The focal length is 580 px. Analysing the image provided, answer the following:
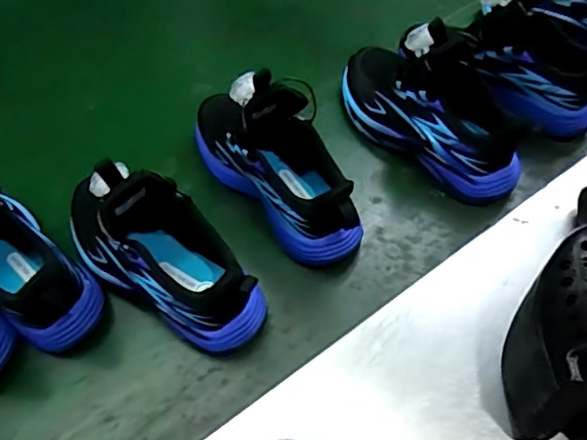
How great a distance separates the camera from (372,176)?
1.840ft

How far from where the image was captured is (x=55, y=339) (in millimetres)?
456

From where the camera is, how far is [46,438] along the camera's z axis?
0.45m

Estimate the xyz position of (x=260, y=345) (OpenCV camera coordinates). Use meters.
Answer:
(-0.027, 0.104, 0.478)

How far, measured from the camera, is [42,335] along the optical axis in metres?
0.45

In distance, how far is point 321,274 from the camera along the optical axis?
51.3cm

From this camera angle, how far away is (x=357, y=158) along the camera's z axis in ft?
1.88

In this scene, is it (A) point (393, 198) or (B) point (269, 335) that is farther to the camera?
(A) point (393, 198)

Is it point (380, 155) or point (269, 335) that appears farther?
point (380, 155)

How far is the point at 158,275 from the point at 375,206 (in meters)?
0.21

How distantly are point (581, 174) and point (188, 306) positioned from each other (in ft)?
1.20

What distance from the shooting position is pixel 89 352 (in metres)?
0.48

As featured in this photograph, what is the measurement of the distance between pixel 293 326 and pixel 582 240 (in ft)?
0.75

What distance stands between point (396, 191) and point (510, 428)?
0.23 m

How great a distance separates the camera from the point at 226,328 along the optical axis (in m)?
0.45

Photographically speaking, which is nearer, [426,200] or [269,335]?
[269,335]

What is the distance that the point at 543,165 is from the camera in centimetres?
56.1

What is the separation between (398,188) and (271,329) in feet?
0.60

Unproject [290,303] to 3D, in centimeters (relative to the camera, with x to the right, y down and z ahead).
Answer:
(-0.2, 7.2, 50.1)

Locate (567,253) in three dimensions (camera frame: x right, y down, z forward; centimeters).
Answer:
(18.6, 2.3, 39.3)

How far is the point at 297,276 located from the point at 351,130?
0.17 metres
